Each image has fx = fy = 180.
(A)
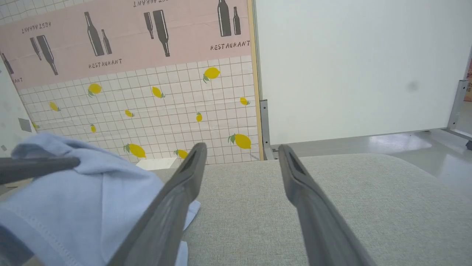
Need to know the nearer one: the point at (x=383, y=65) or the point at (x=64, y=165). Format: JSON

{"value": "point at (x=64, y=165)"}

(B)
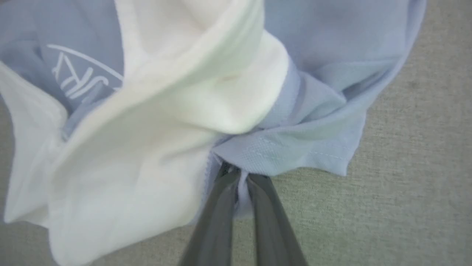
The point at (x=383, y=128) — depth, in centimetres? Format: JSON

{"value_cm": 10.5}

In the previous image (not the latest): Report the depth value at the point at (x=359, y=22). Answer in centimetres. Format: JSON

{"value_cm": 87.1}

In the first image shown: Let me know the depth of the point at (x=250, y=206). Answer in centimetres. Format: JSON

{"value_cm": 29.5}

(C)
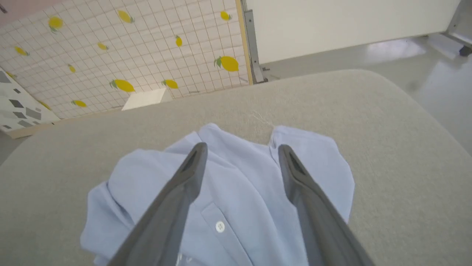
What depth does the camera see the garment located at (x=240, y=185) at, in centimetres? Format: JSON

{"value_cm": 23.5}

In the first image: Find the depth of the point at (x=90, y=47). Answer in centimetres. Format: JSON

{"value_cm": 80.5}

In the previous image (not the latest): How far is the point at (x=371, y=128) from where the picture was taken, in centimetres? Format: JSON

{"value_cm": 10.7}

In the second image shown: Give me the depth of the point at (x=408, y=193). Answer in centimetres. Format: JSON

{"value_cm": 10.2}

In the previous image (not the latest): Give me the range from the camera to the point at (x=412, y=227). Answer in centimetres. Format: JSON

{"value_cm": 10.1}

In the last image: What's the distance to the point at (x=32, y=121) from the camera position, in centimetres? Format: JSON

{"value_cm": 115.3}

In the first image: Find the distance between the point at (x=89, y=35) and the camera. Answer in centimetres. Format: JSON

{"value_cm": 78.7}

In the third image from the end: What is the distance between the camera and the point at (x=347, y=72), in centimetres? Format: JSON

{"value_cm": 95.9}

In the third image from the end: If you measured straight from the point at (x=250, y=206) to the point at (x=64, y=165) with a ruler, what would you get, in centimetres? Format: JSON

{"value_cm": 24.4}

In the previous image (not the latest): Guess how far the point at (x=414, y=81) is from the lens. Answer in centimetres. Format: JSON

{"value_cm": 10.4}

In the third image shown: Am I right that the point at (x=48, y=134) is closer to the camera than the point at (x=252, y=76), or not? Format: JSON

{"value": true}

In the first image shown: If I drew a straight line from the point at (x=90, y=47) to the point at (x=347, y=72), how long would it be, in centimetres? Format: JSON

{"value_cm": 126.8}

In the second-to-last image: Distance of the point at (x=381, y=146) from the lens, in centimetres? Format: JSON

{"value_cm": 10.5}

